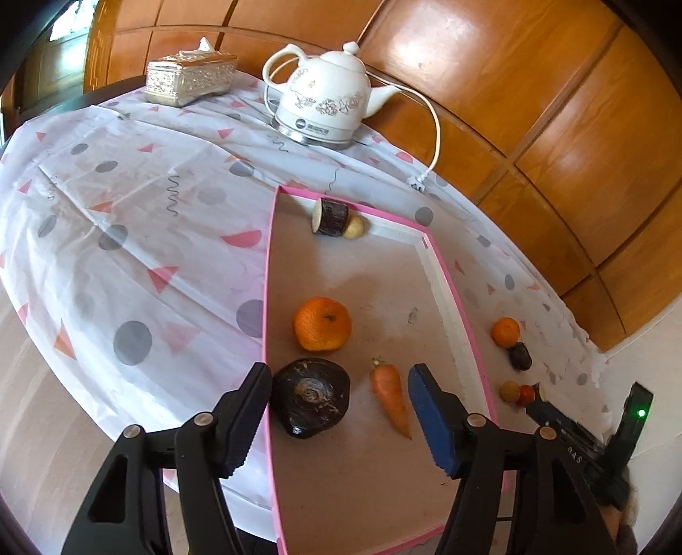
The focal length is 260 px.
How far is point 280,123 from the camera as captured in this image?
0.365 meters

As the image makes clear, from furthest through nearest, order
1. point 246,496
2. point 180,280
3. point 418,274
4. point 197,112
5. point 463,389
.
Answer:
1. point 197,112
2. point 418,274
3. point 463,389
4. point 180,280
5. point 246,496

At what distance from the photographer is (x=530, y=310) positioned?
423 mm

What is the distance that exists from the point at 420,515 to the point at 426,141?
585 mm

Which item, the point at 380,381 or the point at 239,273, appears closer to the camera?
the point at 380,381

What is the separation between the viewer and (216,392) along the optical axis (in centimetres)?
14.3

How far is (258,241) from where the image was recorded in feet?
0.729

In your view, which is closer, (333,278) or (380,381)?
(380,381)

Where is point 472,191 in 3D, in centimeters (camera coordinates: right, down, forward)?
(28.8, -22.8, 48.1)

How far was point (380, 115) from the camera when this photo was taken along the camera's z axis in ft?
1.446

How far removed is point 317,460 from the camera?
0.469 ft

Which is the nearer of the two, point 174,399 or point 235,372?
point 174,399

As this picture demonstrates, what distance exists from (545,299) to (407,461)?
48.9 cm

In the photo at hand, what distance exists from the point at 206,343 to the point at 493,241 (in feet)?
1.722

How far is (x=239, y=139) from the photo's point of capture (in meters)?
0.307

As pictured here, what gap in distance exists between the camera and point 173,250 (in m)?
0.180

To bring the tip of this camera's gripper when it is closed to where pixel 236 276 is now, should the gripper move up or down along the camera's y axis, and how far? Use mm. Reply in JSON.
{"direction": "up", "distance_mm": 52}

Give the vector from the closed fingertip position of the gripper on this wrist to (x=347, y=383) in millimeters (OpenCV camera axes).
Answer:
(6, 17, 21)

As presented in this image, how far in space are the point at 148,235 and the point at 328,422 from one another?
203 millimetres

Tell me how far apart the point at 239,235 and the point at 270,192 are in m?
0.078

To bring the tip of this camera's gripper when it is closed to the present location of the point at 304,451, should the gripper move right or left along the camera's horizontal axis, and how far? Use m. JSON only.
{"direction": "left", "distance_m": 0.021}

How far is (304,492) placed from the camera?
0.418 ft

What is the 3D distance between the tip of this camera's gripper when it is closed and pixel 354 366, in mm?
64

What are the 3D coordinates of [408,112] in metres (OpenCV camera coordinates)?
(0.141, -0.371, 0.417)

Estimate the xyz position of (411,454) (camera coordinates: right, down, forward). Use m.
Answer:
(0.055, 0.119, 0.168)

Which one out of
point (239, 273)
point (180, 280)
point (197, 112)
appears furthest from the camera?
point (197, 112)

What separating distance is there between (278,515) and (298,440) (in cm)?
5.6
